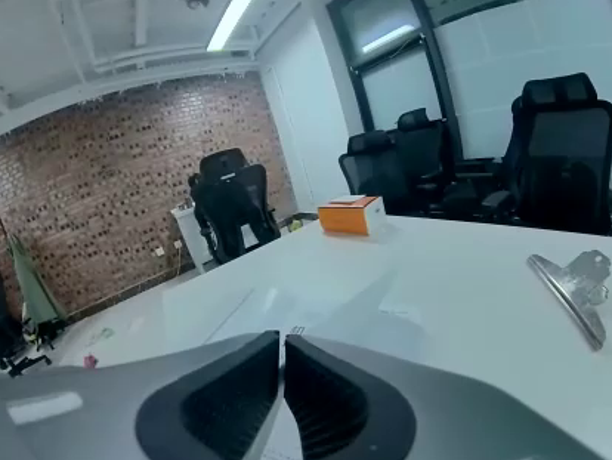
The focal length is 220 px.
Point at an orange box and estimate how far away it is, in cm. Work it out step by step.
Pixel: (351, 215)
Opposite edges: (318, 215), (385, 215)
Span in pixels = 385 - 318 = 67 px
Actual span ≈ 17.0 cm
Depth = focal length · actual span / span in pixels = 220 · 17.0 / 67 = 55.8 cm
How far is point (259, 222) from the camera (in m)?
1.492
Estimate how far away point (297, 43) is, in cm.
219.2
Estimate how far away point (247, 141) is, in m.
3.031
